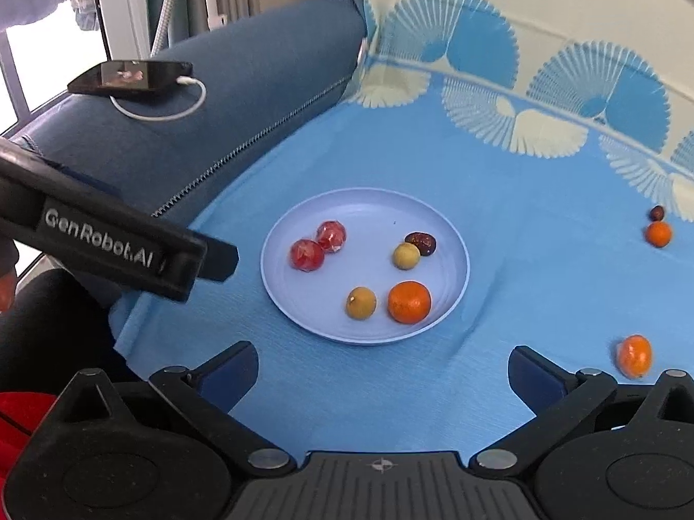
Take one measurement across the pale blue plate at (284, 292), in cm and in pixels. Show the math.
Actual span ≈ 19.6 cm
Edge pixels: (260, 266), (470, 266)
Apparent span = 470 - 260 = 210 px
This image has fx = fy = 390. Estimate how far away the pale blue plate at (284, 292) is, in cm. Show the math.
Depth = focal length · actual span / apparent span = 390 · 19.6 / 210 = 36.4 cm
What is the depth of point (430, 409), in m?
0.282
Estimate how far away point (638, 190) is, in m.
0.498
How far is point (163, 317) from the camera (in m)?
0.319
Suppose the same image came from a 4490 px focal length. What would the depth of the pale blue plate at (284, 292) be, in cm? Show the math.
Depth = focal length · actual span / apparent span = 4490 · 19.6 / 210 = 419.1 cm
